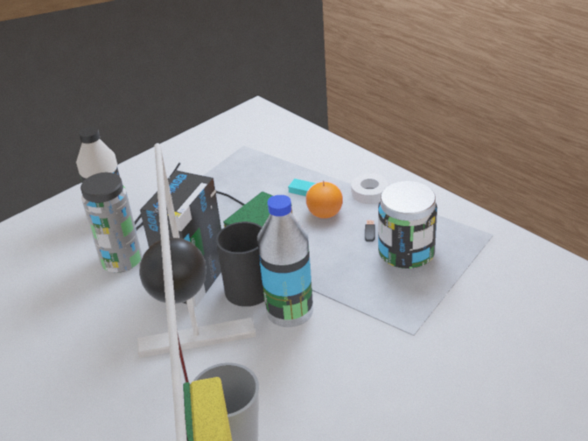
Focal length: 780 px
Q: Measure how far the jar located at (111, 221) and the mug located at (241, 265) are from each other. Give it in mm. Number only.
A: 210
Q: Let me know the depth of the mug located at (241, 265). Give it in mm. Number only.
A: 1081
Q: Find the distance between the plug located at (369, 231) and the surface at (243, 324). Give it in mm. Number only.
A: 268
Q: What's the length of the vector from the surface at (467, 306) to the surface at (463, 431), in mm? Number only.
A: 215
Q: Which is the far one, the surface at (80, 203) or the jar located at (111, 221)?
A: surface at (80, 203)
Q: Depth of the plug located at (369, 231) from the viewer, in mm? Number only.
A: 1228
